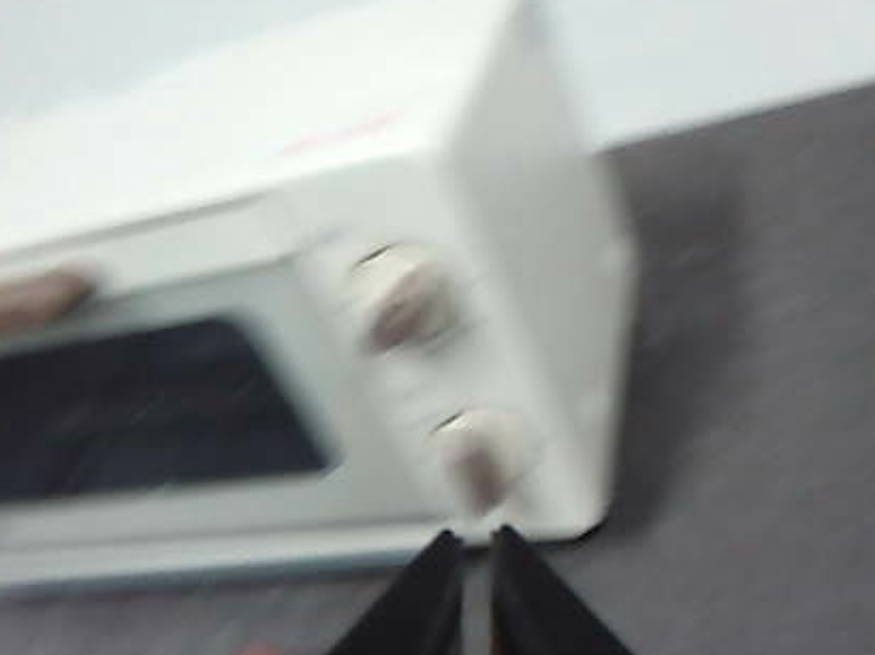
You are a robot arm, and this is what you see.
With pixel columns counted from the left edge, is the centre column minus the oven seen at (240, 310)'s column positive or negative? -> positive
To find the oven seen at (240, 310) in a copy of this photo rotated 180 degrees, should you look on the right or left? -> right
